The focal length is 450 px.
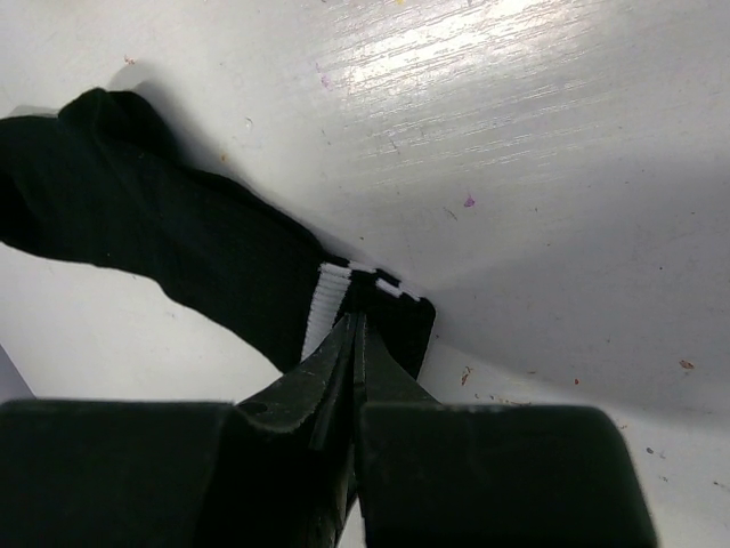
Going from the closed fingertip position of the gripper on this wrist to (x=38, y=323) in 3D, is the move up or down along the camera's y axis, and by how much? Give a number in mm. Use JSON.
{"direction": "down", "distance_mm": 29}

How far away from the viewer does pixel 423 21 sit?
0.354ft

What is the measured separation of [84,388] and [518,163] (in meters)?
0.451

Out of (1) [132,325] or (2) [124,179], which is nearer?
(2) [124,179]

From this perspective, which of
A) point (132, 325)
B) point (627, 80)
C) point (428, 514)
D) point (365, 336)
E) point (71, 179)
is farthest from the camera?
point (132, 325)

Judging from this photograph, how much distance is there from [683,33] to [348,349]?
9.5 cm

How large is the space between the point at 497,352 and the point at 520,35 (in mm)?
87

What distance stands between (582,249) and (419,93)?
58 millimetres

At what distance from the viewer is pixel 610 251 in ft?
0.352

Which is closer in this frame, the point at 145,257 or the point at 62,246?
the point at 145,257

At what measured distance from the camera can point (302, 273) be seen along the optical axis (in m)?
0.161

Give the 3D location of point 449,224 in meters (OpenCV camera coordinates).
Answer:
(0.022, -0.014, 0.128)

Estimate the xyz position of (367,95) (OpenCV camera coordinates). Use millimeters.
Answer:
(-2, -49, 124)

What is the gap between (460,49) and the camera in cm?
10.6

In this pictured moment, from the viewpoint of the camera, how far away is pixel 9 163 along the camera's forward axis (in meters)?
0.224

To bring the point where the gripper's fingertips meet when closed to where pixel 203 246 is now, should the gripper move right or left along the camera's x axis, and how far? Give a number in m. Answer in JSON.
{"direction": "left", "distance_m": 0.063}

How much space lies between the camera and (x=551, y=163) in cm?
10.6

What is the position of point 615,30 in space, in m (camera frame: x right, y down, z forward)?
(0.048, -0.048, 0.089)

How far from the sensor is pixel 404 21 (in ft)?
0.362

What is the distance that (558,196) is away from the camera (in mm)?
109

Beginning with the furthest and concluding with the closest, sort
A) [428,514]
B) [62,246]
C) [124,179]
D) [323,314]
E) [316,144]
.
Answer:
[62,246]
[124,179]
[323,314]
[316,144]
[428,514]

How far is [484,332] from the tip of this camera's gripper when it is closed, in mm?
41

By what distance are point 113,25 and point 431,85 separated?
0.445 feet

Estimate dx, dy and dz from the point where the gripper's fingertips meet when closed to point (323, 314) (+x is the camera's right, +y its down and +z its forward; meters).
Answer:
(-0.013, -0.003, 0.013)

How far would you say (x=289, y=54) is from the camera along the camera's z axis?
13.3 cm

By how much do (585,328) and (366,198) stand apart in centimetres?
7.3

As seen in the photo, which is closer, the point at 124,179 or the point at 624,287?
the point at 624,287
